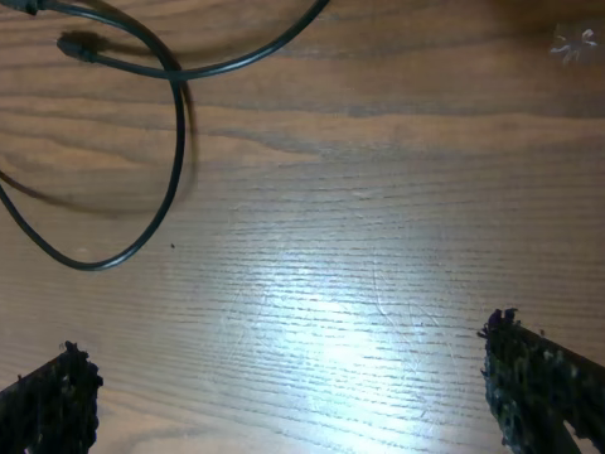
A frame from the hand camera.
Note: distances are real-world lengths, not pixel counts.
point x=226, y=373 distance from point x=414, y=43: 214 mm
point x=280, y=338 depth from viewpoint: 241 mm
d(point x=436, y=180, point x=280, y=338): 124 mm
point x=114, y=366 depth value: 280 mm
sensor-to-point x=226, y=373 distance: 258 mm
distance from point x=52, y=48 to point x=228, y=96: 113 mm
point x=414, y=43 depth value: 182 mm
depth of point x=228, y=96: 207 mm
